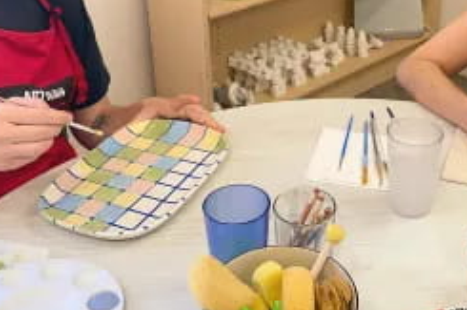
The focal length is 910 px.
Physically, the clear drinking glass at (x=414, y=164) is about 0.14 m in length.
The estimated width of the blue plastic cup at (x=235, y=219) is 0.09 m.
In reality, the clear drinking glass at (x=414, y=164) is 0.07 m wide.
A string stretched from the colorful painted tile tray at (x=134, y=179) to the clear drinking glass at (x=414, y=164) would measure 0.42 m.
